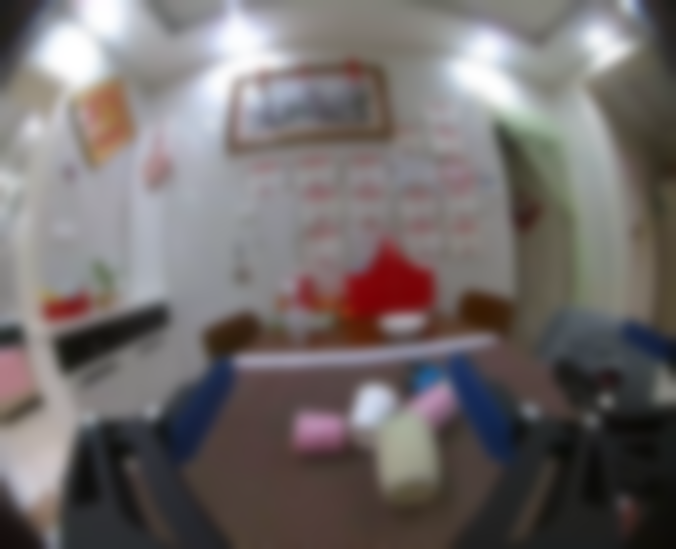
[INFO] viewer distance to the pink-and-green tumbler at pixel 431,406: 33.4 centimetres
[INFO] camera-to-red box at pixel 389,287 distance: 119.0 centimetres
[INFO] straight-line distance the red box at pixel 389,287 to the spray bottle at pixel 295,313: 48.7 centimetres
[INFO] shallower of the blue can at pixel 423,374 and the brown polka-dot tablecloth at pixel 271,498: The brown polka-dot tablecloth
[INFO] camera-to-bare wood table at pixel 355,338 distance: 89.6 centimetres
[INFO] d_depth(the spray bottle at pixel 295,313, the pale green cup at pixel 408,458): 67.6 centimetres
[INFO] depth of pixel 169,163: 127.9 centimetres
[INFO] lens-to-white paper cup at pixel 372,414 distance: 34.9 centimetres
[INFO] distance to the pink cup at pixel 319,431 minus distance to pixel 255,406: -14.8 centimetres
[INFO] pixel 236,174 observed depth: 132.2 centimetres
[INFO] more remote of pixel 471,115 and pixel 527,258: Pixel 527,258
